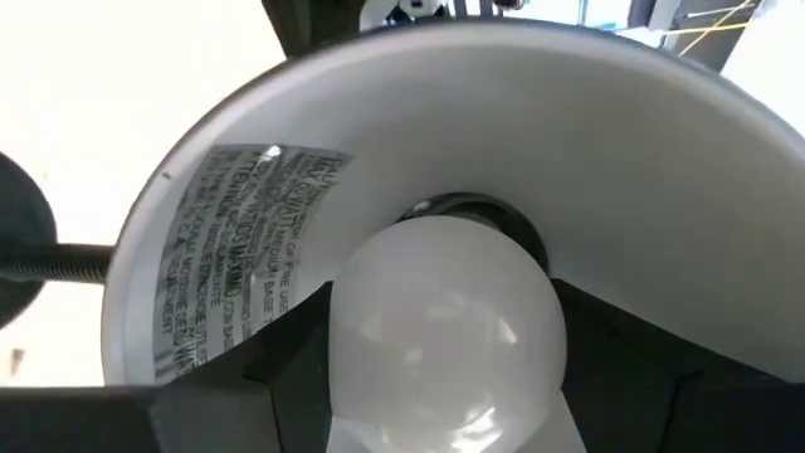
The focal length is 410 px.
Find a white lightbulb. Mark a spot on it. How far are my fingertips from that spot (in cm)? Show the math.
Where the fingertips would meet: at (449, 296), depth ≈ 10.9 cm
White lightbulb: at (448, 347), depth ≈ 7.7 cm
Forward = object depth − fingertip depth = 7.7 − 10.9 = -3.2 cm
Right of the fingertips ≈ -0.3 cm
Down from the fingertips ≈ 0.4 cm
Total distance = √(forward² + right² + down²) = √((-3.2)² + (-0.3)² + 0.4²) = 3.2 cm
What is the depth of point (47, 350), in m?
0.28
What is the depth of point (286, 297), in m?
0.12
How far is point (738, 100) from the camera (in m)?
0.07
